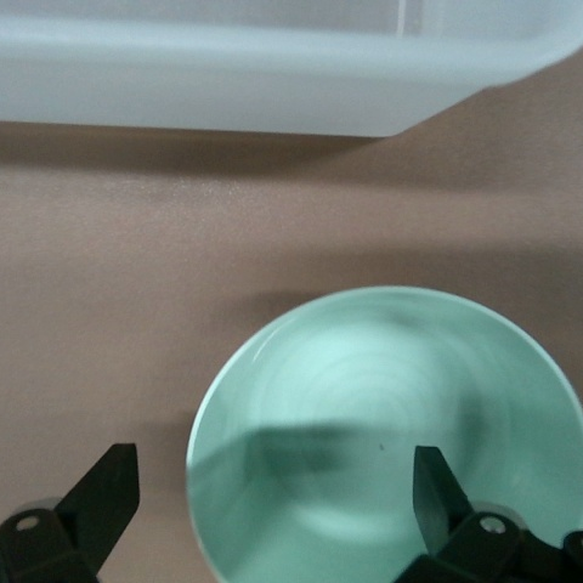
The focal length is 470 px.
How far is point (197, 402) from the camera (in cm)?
17.9
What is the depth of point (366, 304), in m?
0.167
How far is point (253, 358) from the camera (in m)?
0.171
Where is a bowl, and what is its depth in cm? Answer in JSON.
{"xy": [310, 424], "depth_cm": 17.8}
